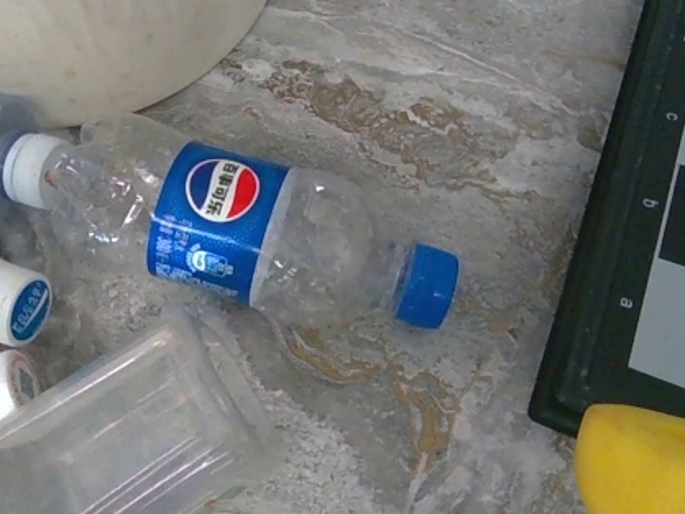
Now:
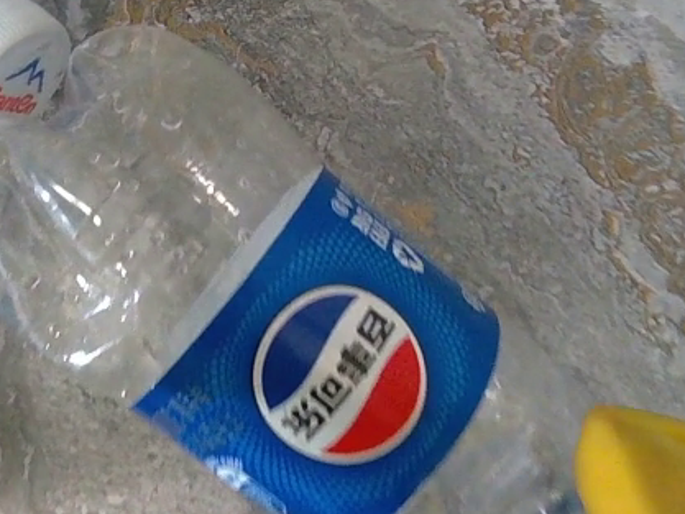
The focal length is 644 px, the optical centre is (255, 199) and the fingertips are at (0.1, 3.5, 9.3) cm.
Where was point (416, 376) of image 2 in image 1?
[253, 178]
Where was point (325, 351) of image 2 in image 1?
[212, 179]
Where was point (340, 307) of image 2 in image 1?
[213, 165]
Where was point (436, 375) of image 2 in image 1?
[261, 177]
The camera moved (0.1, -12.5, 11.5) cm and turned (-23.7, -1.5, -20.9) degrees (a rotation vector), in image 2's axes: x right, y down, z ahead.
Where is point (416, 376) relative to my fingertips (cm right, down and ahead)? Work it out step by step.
Same point in image 1: (253, 178)
Lens distortion: small
Without the rotation = (253, 178) rotated by (23.7, 1.5, 20.9) degrees = (331, -98)
Parallax in y = -98 - 376 = -474 px
Pixels from centre = -98 - 199 = -297 px
Depth = (focal length * move down - pixels from centre * move ahead) / parallax = (644 * (-12.5) - (-297) * 11.5) / (-474) = (-8050 - (-3415.5)) / (-474) = -4634.5 / (-474) = 9.8 cm
Right of the camera = (x - centre x) * depth / focal length = (416 - 255) * 9.8 / 644 = 2.5 cm
Down from the camera = (y - centre y) * depth / focal length = (376 - 199) * 9.8 / 644 = 2.7 cm
From the fingertips = (right, down, depth) - fingertips = (2.5, 2.7, 9.8) - (0.1, 3.5, 9.3) = (2.4, -0.8, 0.5) cm
Between the fingers? maybe
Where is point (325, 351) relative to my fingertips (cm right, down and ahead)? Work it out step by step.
Same point in image 1: (212, 179)
Lens distortion: small
Without the rotation = (212, 179) rotated by (23.7, 1.5, 20.9) degrees = (288, -114)
Parallax in y = -114 - 351 = -465 px
Pixels from centre = -114 - 199 = -313 px
Depth = (focal length * move down - pixels from centre * move ahead) / parallax = (644 * (-12.5) - (-313) * 11.5) / (-465) = (-8050 - (-3599.5)) / (-465) = -4450.5 / (-465) = 9.6 cm
Right of the camera = (x - centre x) * depth / focal length = (325 - 255) * 9.6 / 644 = 1.0 cm
Down from the camera = (y - centre y) * depth / focal length = (351 - 199) * 9.6 / 644 = 2.3 cm
From the fingertips = (right, down, depth) - fingertips = (1.0, 2.3, 9.6) - (0.1, 3.5, 9.3) = (0.9, -1.2, 0.3) cm
Between the fingers? maybe
